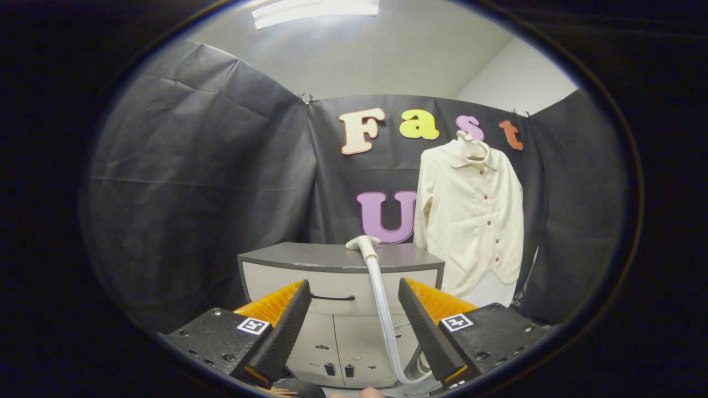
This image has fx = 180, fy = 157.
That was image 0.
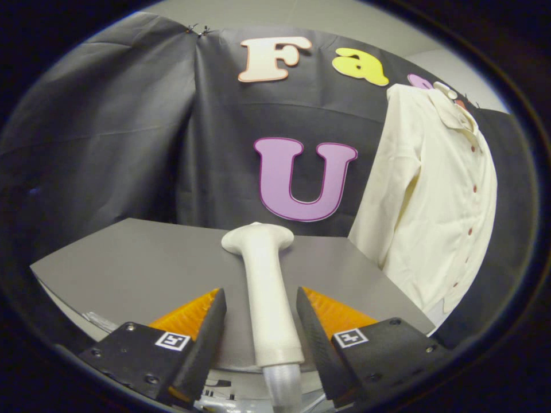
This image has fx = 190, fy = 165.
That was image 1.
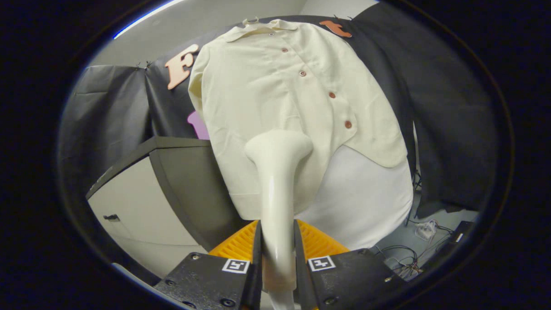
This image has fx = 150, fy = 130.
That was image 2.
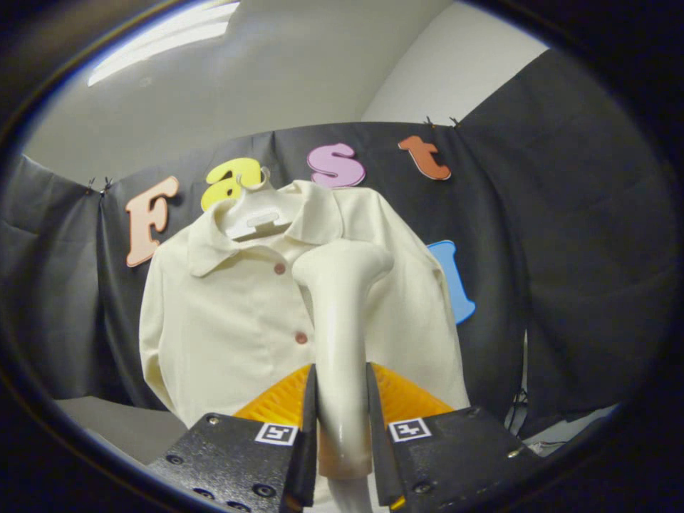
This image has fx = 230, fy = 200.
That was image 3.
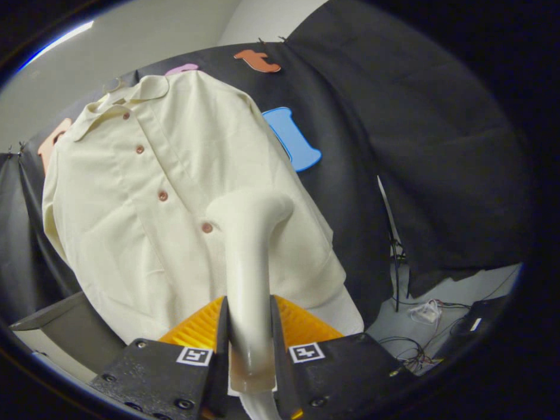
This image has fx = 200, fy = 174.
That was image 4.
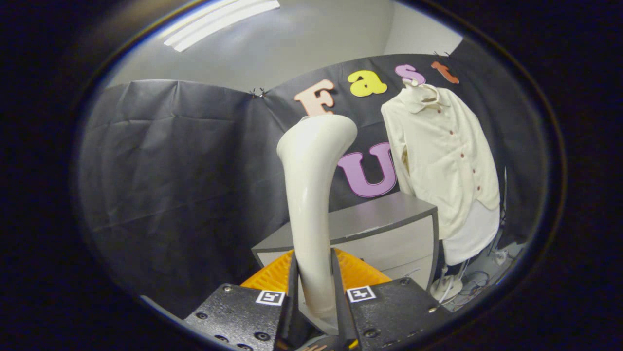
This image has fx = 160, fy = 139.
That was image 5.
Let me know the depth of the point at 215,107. 55.9cm
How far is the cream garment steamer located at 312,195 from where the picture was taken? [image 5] 13.1cm
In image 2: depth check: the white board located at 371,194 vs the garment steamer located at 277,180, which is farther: The white board
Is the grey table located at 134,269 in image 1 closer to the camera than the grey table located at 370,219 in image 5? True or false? True
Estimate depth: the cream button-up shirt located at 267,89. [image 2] 26.5cm
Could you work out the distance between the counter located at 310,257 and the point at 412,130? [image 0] 90.9cm
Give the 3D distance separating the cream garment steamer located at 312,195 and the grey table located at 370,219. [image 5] 31.3cm
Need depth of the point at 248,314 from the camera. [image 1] 14.7cm
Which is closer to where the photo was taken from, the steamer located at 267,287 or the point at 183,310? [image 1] The point at 183,310
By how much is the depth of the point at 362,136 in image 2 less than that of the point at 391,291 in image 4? 80.2cm
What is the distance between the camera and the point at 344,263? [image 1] 25.9cm
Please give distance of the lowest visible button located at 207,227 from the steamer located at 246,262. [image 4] 13.5cm
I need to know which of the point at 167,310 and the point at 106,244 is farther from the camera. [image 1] The point at 106,244
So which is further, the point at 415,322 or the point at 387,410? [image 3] The point at 415,322
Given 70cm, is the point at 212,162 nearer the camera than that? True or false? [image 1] True
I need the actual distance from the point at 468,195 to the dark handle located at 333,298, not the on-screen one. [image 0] 52.0cm
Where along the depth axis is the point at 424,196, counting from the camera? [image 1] 21.7cm
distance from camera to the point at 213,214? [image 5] 46.9cm
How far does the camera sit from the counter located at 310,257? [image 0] 42.9cm
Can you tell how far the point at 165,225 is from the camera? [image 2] 14.0cm
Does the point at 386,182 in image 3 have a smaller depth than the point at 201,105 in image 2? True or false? False
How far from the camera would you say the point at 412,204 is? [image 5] 37.4cm
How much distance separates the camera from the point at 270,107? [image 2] 26.2cm
